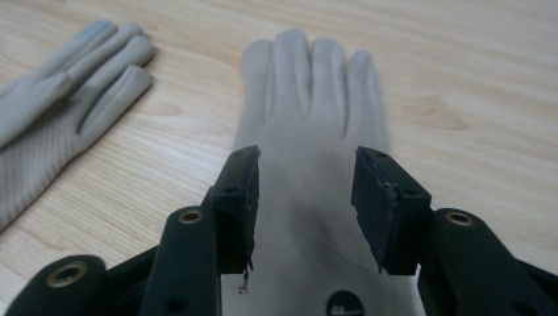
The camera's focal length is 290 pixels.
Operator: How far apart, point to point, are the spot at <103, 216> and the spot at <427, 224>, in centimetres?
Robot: It's about 14.9 cm.
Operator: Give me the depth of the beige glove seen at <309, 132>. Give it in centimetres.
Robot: The depth is 13.9 cm.
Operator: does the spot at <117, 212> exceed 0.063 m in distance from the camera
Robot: yes
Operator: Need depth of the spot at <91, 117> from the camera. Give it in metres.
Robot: 0.166 m from the camera.
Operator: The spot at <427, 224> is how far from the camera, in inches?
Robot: Roughly 2.7 in from the viewpoint.
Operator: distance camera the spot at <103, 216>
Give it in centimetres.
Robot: Maybe 14.7 cm.
